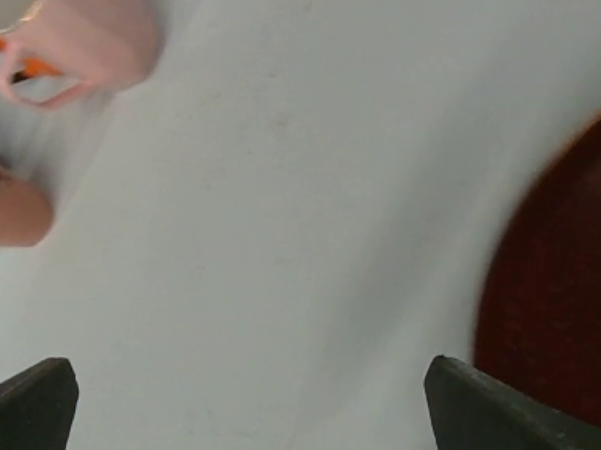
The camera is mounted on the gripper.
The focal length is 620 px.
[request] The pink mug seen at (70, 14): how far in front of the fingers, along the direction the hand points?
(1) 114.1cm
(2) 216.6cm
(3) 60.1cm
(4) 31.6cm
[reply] (4)
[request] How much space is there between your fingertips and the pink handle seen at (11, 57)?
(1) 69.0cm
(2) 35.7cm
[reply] (2)
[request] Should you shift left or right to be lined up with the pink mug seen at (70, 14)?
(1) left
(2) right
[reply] (1)
